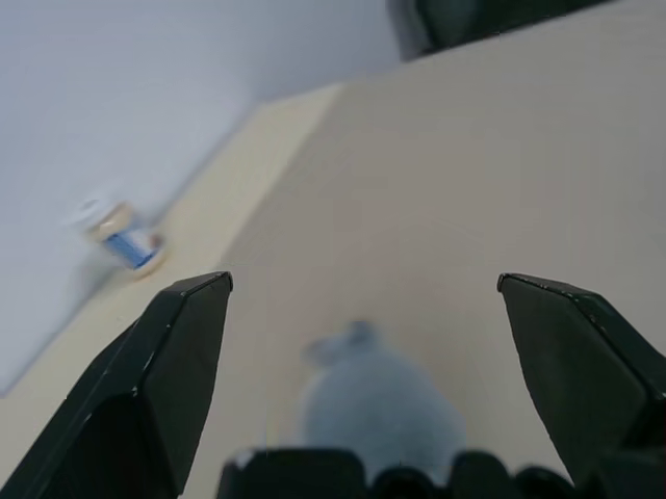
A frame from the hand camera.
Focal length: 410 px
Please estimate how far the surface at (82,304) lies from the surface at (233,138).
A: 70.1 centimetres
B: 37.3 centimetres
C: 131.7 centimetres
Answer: B: 37.3 centimetres
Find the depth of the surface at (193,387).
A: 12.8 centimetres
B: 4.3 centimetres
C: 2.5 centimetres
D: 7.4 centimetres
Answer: D: 7.4 centimetres
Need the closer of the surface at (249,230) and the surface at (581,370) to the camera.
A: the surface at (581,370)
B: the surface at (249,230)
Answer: A: the surface at (581,370)
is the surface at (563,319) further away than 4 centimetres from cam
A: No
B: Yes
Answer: B: Yes
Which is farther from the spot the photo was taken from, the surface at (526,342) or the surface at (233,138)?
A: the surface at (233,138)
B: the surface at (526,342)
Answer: A: the surface at (233,138)
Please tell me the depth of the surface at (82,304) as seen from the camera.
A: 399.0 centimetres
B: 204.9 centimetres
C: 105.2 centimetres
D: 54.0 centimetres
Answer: D: 54.0 centimetres
